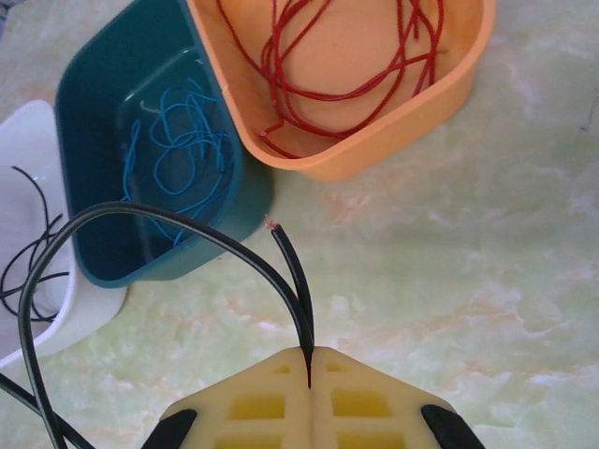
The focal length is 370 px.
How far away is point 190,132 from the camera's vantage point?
342 millimetres

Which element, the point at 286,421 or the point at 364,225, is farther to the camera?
the point at 364,225

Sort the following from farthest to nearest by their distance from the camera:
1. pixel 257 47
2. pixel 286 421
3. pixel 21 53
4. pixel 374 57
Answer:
pixel 21 53, pixel 257 47, pixel 374 57, pixel 286 421

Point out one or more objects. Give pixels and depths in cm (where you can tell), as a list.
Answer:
- white tub (37, 140): 39.8 cm
- loose blue wire (178, 159)
- teal rectangular tub (94, 122): 37.2 cm
- orange rounded tub (374, 140): 21.3 cm

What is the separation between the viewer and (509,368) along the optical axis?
206mm

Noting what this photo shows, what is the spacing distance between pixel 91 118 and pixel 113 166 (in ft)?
0.19

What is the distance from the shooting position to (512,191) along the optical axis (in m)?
0.22

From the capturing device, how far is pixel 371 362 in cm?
23.8

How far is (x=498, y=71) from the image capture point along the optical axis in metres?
0.24

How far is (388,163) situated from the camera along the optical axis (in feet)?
0.86

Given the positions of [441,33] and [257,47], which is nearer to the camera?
[441,33]

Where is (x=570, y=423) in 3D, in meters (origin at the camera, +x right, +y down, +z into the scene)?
(0.141, 0.104, 0.190)

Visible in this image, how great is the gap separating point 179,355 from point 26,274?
0.738 feet

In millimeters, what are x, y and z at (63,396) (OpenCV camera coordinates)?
(-231, 165, 348)

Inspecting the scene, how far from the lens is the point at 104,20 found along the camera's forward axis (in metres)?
0.46

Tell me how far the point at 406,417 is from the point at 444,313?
0.18 metres

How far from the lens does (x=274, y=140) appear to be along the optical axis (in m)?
0.27

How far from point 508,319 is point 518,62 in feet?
0.55
